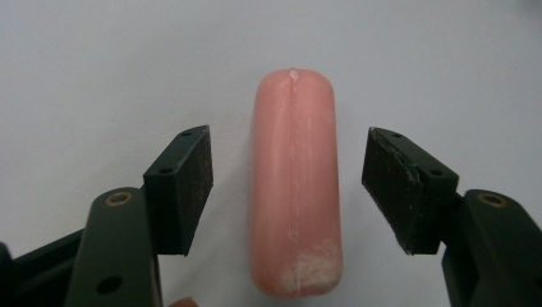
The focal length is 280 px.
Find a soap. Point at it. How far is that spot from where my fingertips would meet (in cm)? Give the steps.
Where the fingertips would meet: at (283, 141), depth ≈ 10.8 cm
Soap: at (294, 214), depth ≈ 8.3 cm
Forward = object depth − fingertip depth = 8.3 − 10.8 = -2.5 cm
Right of the fingertips ≈ 0.2 cm
Down from the fingertips ≈ 2.3 cm
Straight-line distance = √(forward² + right² + down²) = √((-2.5)² + 0.2² + 2.3²) = 3.4 cm
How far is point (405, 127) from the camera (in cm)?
15.4
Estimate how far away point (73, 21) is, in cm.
15.3
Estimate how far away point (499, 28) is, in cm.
18.2
